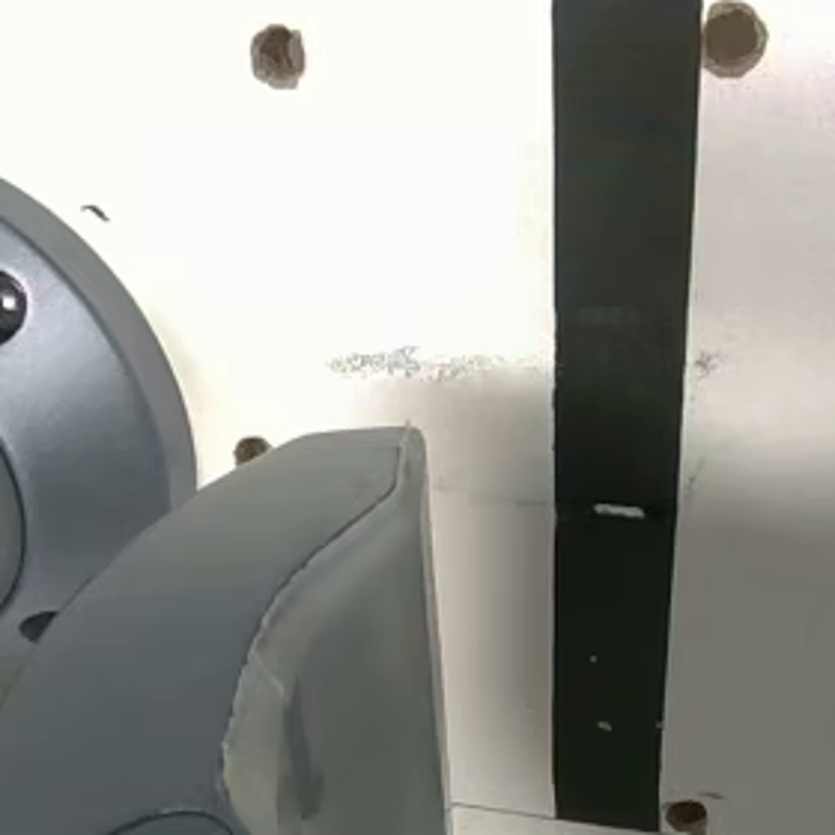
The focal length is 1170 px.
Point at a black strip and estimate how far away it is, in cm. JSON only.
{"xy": [621, 16], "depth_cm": 15.6}
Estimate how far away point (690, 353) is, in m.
0.175
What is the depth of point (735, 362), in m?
0.174
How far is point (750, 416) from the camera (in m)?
0.178
